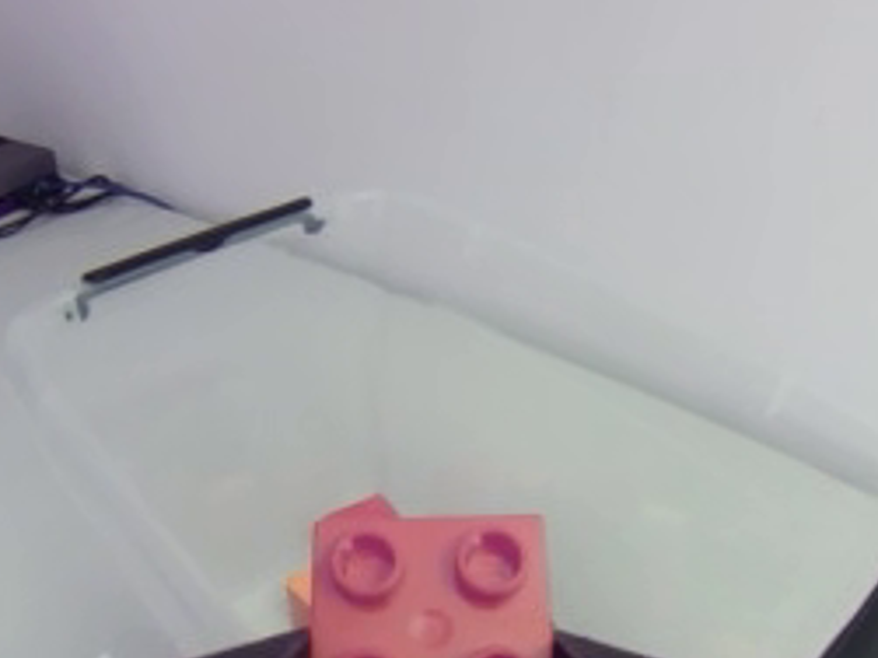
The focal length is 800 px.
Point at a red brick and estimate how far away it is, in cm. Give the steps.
Position in the image: (428, 635)
Edges: (306, 630), (551, 623)
Size in the image = √((551 - 306)² + (630 - 623)²) = 245 px
Physical size ≈ 3.0 cm
Distance from the camera = focal length × physical size / size in the image = 800 × 3.0 / 245 = 9.8 cm
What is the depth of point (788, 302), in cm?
45.3
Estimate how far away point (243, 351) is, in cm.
33.9
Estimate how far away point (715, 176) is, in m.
0.443
